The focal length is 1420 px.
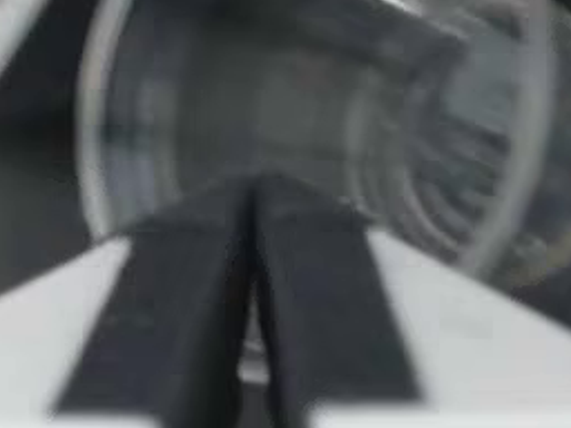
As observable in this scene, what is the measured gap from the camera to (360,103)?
28.7cm

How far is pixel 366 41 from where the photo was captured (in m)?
0.280

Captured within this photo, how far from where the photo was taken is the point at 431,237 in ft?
0.935

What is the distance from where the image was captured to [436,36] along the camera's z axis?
11.16 inches

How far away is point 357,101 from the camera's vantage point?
0.286m

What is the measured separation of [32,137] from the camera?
1.214 feet

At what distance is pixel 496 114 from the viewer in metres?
0.281

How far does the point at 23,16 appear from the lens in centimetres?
33.1

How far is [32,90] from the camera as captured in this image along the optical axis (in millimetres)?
347
